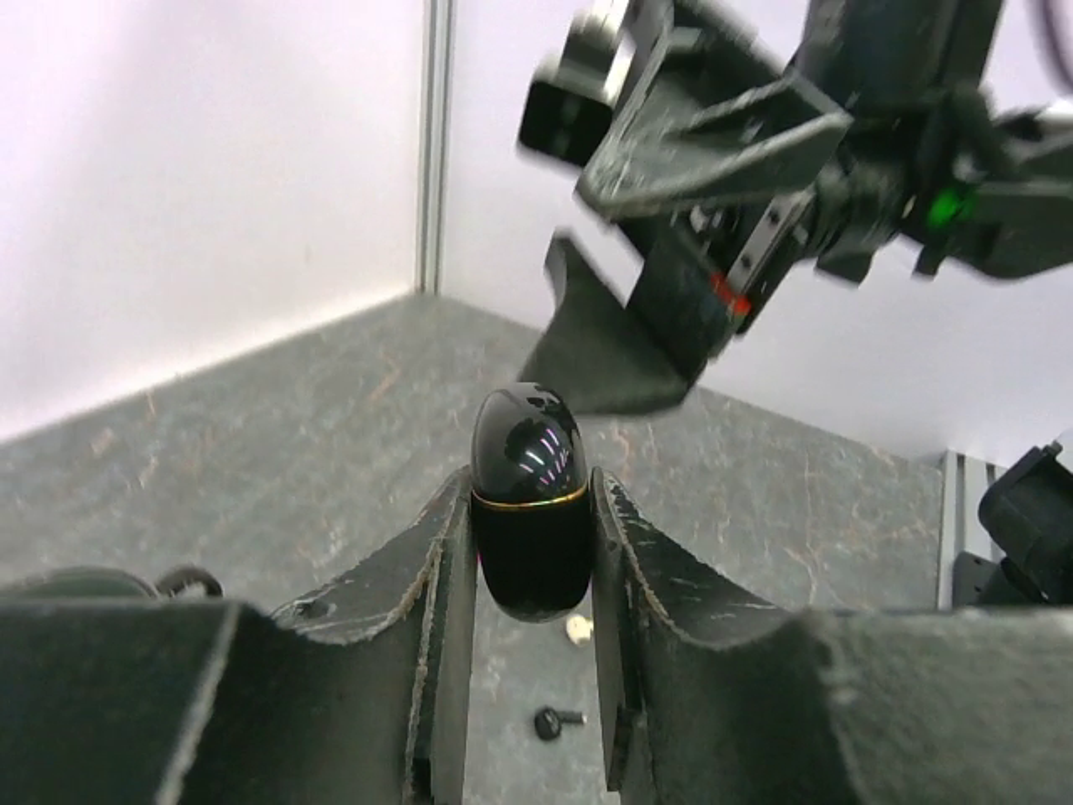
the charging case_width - 2 centimeters.
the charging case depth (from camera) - 12 centimeters.
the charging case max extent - 5 centimeters.
